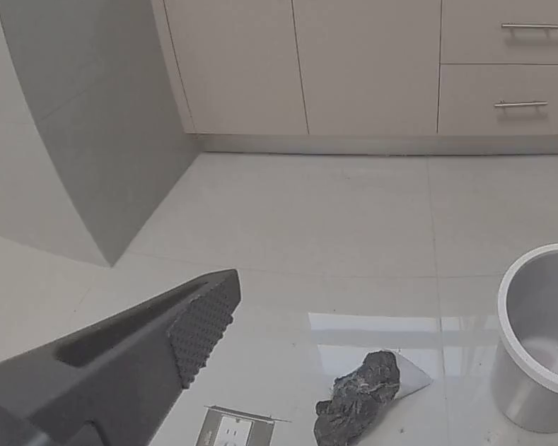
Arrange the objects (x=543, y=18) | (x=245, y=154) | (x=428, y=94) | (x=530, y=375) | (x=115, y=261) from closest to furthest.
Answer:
(x=530, y=375), (x=543, y=18), (x=428, y=94), (x=115, y=261), (x=245, y=154)

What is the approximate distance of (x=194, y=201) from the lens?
3.666 ft

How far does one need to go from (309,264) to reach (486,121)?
607 millimetres

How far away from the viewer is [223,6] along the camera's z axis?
33.81 inches

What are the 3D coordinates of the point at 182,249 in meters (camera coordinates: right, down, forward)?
(-0.242, 0.072, 0.981)

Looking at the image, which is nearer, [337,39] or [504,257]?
[504,257]

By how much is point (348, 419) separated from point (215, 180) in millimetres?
809

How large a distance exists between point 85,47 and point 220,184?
0.539 metres

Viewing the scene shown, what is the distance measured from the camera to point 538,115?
2.617ft

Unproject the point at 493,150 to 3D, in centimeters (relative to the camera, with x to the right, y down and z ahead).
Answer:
(65.1, -19.5, 97.9)

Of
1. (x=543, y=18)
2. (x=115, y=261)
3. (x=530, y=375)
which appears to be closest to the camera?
(x=530, y=375)

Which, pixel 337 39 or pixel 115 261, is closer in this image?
pixel 337 39

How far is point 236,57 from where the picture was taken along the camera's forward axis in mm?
952

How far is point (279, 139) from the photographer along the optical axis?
3.854 feet

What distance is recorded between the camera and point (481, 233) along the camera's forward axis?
0.801 m

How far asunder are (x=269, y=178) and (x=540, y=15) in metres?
0.890

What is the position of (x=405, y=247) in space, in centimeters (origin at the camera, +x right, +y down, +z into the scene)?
(28.7, 6.5, 83.9)

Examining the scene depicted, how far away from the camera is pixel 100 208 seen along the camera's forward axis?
2.976 ft

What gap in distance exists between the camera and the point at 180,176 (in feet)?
3.972

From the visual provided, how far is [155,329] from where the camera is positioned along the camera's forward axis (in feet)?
0.258

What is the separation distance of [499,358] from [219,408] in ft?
1.549

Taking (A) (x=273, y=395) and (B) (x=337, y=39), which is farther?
(B) (x=337, y=39)

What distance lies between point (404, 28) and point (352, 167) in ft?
1.505
